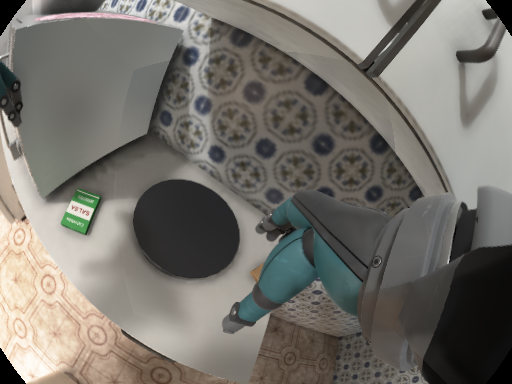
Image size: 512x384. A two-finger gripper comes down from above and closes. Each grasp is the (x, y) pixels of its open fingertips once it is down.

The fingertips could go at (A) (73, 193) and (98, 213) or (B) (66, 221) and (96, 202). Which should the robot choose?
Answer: A

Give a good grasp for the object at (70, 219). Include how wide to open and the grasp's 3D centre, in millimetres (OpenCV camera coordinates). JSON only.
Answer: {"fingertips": [[66, 204], [97, 216]], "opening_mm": 90, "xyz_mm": [-382, 41, 261]}

